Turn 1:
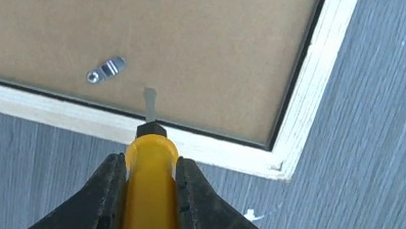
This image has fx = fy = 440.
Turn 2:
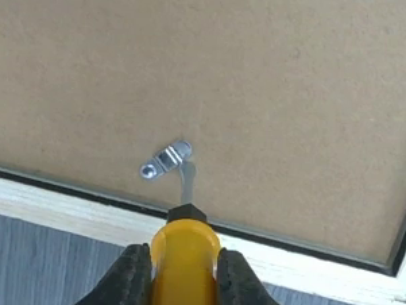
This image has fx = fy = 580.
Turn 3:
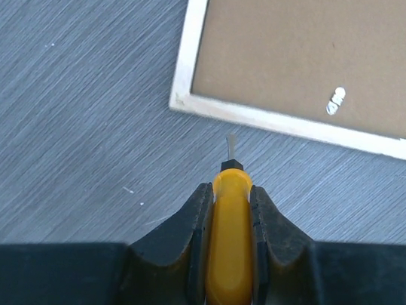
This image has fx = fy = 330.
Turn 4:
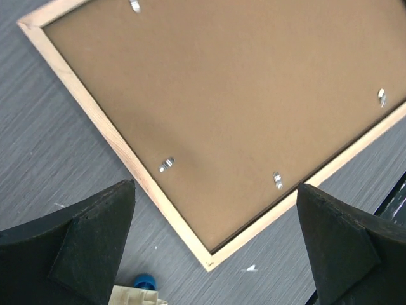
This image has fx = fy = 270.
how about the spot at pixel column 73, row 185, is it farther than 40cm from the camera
No.
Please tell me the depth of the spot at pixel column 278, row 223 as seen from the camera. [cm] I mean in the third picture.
9.5cm.
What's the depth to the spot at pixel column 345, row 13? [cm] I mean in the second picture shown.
20.8cm.
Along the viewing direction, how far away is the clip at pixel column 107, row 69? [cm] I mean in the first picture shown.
23.1cm.
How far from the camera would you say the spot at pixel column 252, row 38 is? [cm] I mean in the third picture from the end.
21.2cm.
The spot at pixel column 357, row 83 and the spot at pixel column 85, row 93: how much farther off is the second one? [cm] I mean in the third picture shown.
4.1cm.
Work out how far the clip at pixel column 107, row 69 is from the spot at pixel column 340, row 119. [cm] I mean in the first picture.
13.2cm.
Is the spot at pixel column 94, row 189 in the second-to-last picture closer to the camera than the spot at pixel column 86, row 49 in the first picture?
No.
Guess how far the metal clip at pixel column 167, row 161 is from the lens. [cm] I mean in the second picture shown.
22.5cm.
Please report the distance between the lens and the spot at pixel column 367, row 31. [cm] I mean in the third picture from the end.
21.0cm.
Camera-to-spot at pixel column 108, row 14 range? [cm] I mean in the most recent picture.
30.2cm.
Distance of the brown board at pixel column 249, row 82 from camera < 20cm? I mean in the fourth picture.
No.
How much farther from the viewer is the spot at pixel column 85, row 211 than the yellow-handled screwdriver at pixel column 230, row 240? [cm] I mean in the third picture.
20.8cm.
